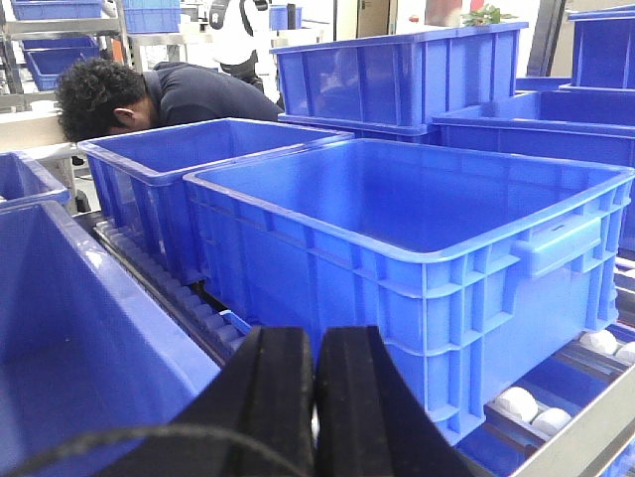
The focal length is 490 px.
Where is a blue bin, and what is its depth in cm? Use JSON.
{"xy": [417, 258], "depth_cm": 32.4}
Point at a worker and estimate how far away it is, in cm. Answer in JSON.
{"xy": [150, 94], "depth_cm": 149.6}
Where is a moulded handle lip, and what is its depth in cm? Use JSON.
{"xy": [556, 243], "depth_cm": 38.7}
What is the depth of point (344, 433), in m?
0.076
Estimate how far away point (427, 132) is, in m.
0.854
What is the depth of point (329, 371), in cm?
9.4
